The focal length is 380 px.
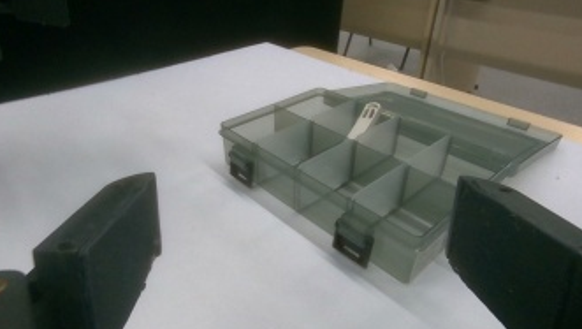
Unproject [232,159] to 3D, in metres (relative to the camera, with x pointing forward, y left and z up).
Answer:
(0.317, 0.049, 0.004)

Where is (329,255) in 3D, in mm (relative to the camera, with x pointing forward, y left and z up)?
(259, -26, -62)

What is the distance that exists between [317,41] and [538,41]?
0.787m

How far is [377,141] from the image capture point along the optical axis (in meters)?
0.336

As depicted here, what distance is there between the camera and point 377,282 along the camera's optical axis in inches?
9.50

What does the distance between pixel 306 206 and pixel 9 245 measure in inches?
8.39

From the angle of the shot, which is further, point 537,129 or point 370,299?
point 537,129

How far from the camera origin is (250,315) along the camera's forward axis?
0.217m

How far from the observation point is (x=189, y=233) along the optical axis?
27.3cm

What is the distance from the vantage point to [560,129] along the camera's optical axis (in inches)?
18.31

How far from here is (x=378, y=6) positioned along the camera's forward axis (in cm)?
181.2

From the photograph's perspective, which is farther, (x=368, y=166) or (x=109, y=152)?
(x=109, y=152)

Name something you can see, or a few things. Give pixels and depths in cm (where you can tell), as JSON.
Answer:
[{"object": "clip", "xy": [363, 118], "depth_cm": 35.5}, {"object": "box", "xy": [375, 171]}]

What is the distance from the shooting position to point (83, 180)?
0.326 m

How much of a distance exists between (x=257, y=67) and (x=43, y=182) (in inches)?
13.70

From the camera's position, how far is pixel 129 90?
0.498 metres

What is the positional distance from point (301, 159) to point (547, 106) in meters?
1.746

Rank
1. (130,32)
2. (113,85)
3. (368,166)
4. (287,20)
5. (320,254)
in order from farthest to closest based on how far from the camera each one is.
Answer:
(287,20)
(130,32)
(113,85)
(368,166)
(320,254)
